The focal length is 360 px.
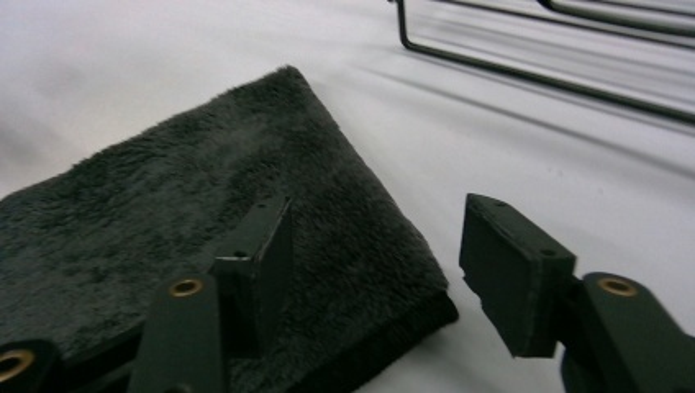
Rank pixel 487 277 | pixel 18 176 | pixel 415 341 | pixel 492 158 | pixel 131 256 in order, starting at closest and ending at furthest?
1. pixel 487 277
2. pixel 415 341
3. pixel 131 256
4. pixel 492 158
5. pixel 18 176

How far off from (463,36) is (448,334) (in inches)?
6.53

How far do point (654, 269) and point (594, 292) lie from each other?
0.278ft

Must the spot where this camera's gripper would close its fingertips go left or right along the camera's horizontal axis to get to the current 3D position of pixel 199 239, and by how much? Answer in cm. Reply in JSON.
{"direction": "left", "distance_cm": 6.3}

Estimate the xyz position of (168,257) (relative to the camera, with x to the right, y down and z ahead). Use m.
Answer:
(-0.064, 0.022, 0.127)

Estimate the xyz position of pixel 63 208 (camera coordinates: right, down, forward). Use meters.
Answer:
(-0.131, 0.006, 0.163)

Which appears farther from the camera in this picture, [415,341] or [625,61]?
[625,61]

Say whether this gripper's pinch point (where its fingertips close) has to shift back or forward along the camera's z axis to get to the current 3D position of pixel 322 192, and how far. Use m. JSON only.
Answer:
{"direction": "forward", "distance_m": 0.019}

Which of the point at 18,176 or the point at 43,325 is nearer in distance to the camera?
the point at 43,325

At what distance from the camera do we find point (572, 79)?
17.3cm

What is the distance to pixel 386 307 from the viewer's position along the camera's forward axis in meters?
0.095

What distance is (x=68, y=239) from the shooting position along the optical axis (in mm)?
150

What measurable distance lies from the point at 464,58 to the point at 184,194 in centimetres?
15.7

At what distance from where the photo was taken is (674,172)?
0.138 meters

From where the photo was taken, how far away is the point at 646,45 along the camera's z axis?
0.176 m

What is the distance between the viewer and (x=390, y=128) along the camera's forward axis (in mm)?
176

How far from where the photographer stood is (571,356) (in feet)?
0.217

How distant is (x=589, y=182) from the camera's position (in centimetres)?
14.2

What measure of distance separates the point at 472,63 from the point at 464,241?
0.426 feet

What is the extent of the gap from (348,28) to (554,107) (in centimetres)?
13.3

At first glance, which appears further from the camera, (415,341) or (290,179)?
(290,179)

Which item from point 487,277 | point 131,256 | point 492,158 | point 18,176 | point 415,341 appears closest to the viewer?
point 487,277

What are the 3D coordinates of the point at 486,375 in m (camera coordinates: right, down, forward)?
(0.044, 0.057, 0.113)

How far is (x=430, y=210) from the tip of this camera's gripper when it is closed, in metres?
0.044

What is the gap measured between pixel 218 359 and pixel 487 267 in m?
0.062

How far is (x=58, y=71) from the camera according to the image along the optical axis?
0.267 m

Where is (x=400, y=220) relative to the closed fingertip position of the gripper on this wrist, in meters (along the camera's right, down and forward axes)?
(0.009, 0.001, 0.002)
